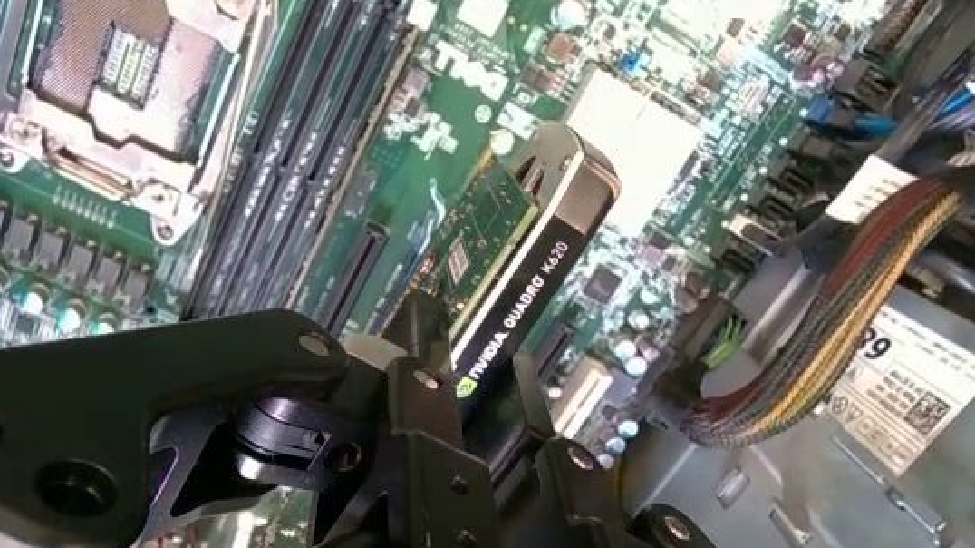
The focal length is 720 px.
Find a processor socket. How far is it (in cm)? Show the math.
Pixel: (140, 49)
Opposite edges: (8, 45), (247, 105)
Size in pixels = √((247 - 8)² + (105 - 45)²) = 246 px
Actual size ≈ 7.7 cm
Depth = focal length · actual size / size in pixels = 720 · 7.7 / 246 = 22.5 cm
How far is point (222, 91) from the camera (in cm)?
23.6
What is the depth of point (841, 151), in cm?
23.3
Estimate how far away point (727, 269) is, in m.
0.274
